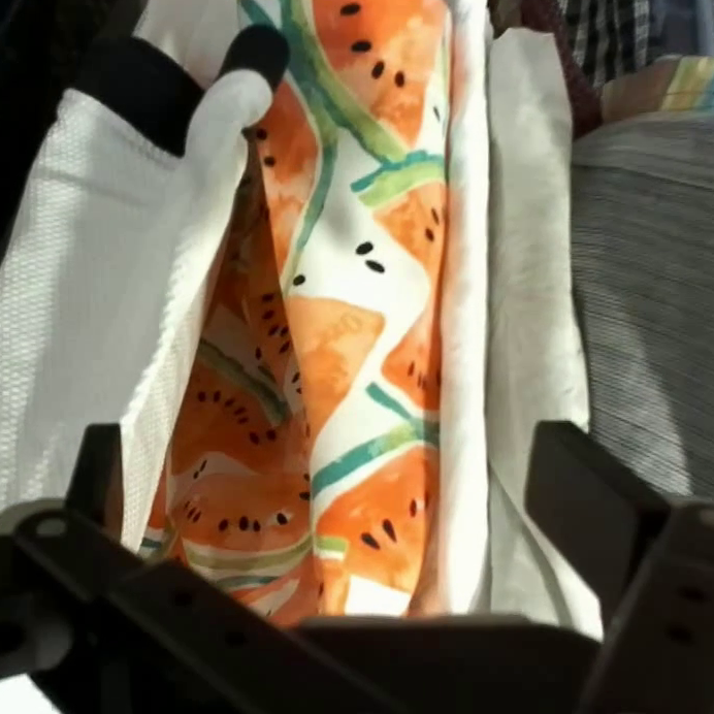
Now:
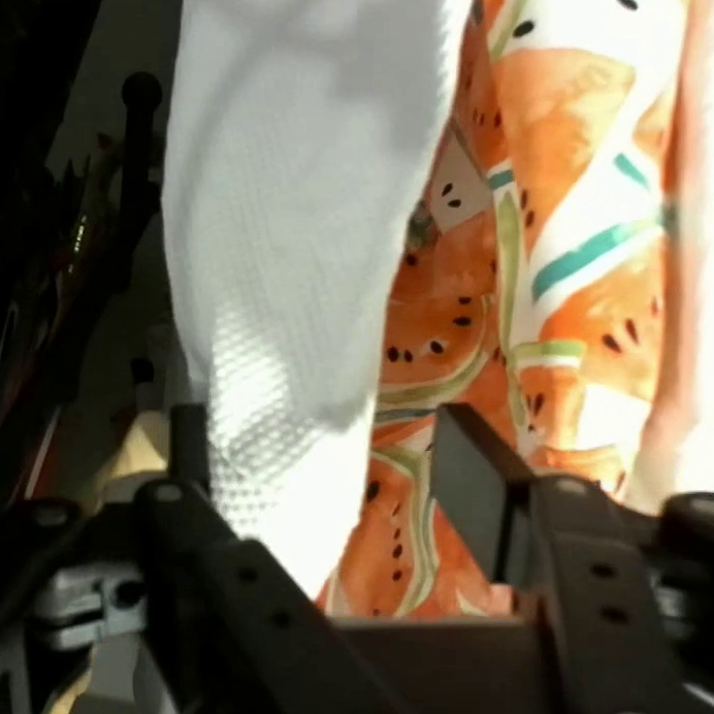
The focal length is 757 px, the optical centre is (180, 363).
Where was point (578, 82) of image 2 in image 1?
[337, 325]
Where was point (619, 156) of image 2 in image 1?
[371, 385]
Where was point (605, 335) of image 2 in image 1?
[364, 534]
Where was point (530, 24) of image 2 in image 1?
[303, 277]
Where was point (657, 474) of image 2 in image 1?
hidden
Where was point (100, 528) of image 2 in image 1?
on the gripper
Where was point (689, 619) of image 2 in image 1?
on the gripper
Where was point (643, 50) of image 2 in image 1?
[392, 303]
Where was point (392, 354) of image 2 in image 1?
[244, 524]
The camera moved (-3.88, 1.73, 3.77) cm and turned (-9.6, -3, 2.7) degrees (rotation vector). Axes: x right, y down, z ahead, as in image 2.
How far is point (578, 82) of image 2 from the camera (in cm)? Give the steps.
Match in image 1: (337, 325)
Lens distortion: small
Corrected for the turn = (337, 325) rotated by (9.6, 3, -2.7) degrees = (378, 186)
Disparity in x = 378 - 578 = -200 px
Pixels from centre = 378 - 180 = 198 px
Depth = (focal length * move right - pixels from centre * move ahead) / disparity = (757 * (-3.88) - 198 * 3.77) / (-200) = (-2937.16 - 746.46) / (-200) = -3683.62 / (-200) = 18.4 cm
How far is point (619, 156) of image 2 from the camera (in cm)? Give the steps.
Match in image 1: (371, 385)
Lens distortion: small
Corrected for the turn = (371, 385) rotated by (9.6, 3, -2.7) degrees = (414, 247)
Disparity in x = 414 - 619 = -205 px
Pixels from centre = 414 - 180 = 234 px
Depth = (focal length * move right - pixels from centre * move ahead) / disparity = (757 * (-3.88) - 234 * 3.77) / (-205) = (-2937.16 - 882.18) / (-205) = -3819.34 / (-205) = 18.6 cm
